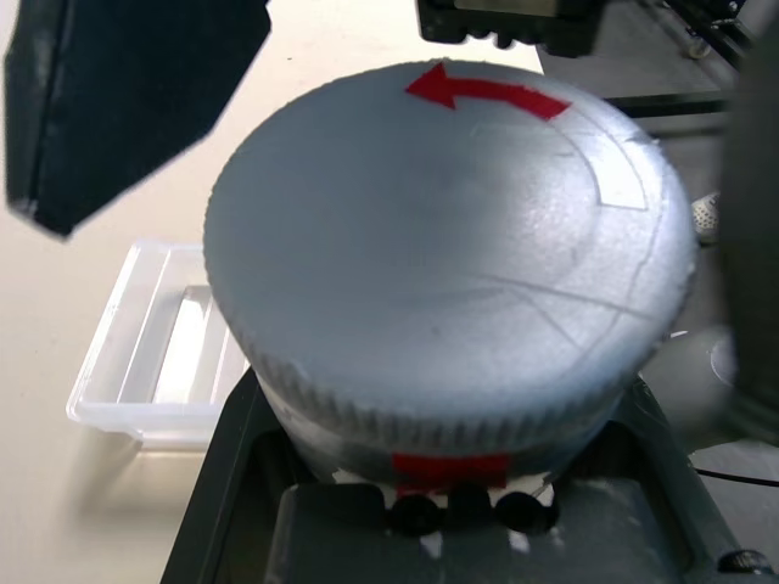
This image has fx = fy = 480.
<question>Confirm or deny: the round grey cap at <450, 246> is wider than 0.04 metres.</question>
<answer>yes</answer>
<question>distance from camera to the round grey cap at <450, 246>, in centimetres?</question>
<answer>about 5.9 centimetres</answer>
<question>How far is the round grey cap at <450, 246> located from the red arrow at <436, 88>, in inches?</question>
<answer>about 1.2 inches</answer>
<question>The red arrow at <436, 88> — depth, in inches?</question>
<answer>about 3.0 inches</answer>
